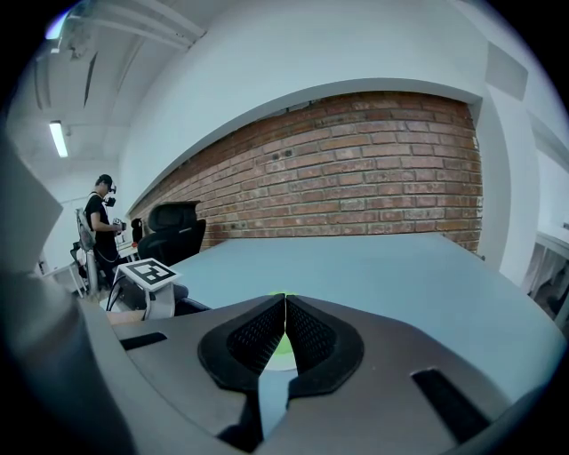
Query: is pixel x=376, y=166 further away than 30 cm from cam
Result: yes
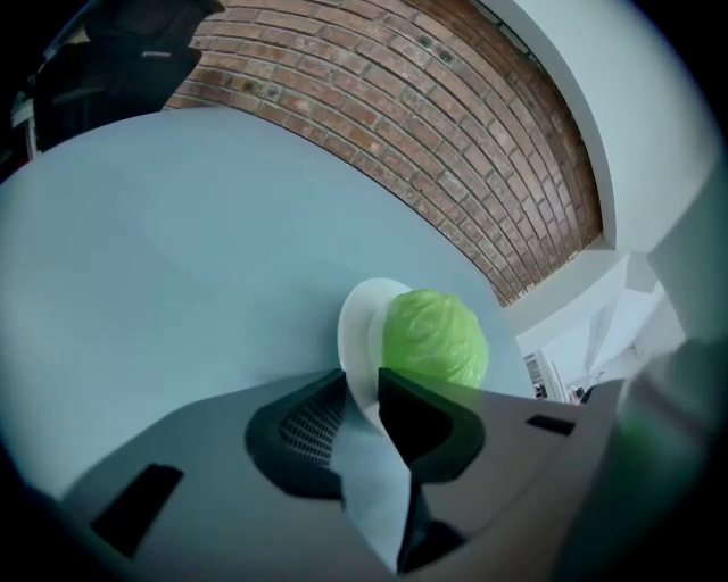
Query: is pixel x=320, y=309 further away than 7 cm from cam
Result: yes
